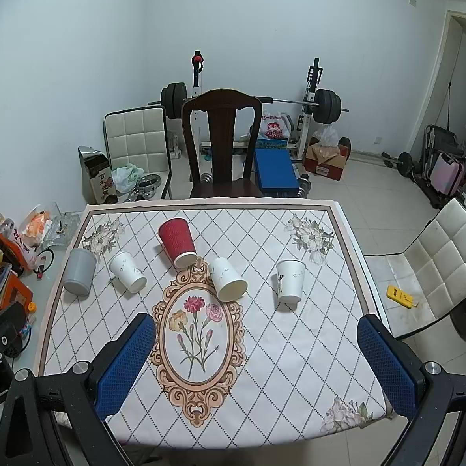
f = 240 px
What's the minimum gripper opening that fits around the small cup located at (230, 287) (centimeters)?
5.8 centimeters

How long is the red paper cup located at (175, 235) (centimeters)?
12.9 centimeters

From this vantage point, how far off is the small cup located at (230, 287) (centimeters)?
52.7 centimeters

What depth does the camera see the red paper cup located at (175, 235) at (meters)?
0.587 meters

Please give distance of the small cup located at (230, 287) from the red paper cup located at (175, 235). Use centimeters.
19.6 centimeters

